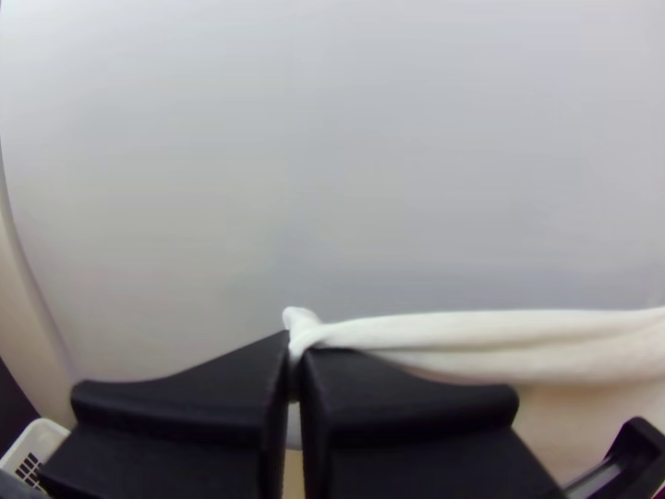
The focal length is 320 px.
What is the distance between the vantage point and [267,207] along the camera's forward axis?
0.375 metres

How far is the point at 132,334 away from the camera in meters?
0.494

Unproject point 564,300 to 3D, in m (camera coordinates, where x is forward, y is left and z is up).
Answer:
(0.394, -0.365, -0.075)

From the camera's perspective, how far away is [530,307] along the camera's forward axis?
405 mm

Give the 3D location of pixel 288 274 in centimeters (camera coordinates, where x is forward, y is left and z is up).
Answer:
(41.3, 5.7, -3.3)

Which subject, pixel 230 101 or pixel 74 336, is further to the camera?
pixel 74 336

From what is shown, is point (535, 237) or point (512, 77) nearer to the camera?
point (512, 77)

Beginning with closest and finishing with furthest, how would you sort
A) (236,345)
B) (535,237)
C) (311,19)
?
1. (311,19)
2. (535,237)
3. (236,345)

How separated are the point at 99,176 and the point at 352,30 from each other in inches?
15.55

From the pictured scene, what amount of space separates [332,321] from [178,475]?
41.5 centimetres

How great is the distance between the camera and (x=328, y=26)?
284mm

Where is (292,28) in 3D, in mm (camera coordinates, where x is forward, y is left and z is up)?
(287, 36, 243)

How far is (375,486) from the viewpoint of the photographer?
33 millimetres

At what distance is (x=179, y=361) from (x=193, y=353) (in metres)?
0.047

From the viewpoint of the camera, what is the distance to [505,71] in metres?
0.286

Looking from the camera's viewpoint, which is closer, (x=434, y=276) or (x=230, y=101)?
(x=230, y=101)

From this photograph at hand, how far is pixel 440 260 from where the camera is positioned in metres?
0.387

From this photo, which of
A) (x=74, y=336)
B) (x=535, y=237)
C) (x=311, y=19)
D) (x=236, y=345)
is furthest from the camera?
(x=74, y=336)

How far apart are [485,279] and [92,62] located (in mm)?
626

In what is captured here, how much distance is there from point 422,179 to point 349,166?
8.5 cm

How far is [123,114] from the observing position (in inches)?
13.00

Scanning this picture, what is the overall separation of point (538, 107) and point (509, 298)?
0.258 meters

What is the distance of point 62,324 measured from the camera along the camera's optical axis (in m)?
0.518
